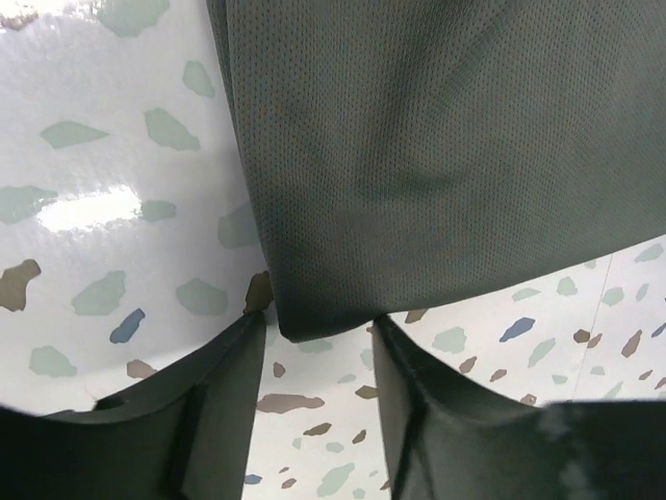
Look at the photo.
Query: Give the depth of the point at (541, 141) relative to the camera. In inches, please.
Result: 5.3in
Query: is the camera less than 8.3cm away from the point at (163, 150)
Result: nope
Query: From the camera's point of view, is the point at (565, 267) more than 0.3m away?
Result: nope
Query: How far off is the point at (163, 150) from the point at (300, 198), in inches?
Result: 1.6in
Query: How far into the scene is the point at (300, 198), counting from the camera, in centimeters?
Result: 12.1cm
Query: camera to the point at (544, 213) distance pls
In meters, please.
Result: 0.146m
